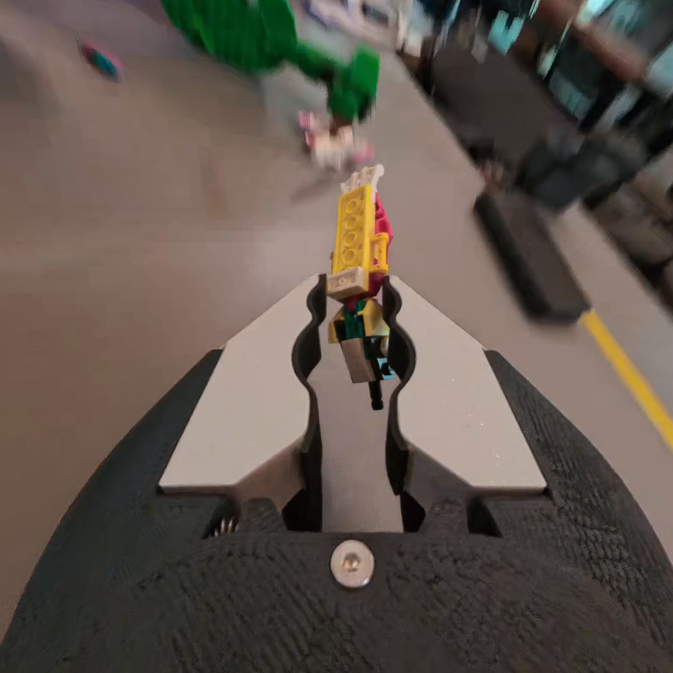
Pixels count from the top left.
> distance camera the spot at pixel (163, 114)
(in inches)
The depth is 8.9 inches.
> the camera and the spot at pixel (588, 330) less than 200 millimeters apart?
no
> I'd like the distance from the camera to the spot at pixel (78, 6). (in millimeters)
Close to 243 millimeters.
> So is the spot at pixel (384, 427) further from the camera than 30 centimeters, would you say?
no
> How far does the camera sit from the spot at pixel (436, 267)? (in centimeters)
It's 26.2 centimeters away.
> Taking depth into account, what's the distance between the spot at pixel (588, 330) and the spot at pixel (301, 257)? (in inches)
They're about 10.2 inches apart.
